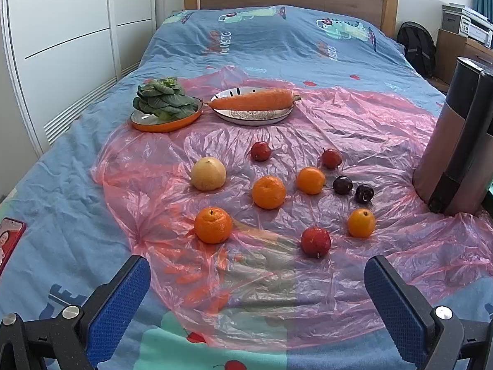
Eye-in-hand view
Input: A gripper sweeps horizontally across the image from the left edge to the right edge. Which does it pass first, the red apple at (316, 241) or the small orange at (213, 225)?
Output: the small orange
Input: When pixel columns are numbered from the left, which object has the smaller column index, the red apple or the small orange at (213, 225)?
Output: the small orange
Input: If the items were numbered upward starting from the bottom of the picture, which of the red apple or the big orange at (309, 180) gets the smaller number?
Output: the red apple
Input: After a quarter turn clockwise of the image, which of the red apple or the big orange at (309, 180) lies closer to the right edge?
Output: the big orange
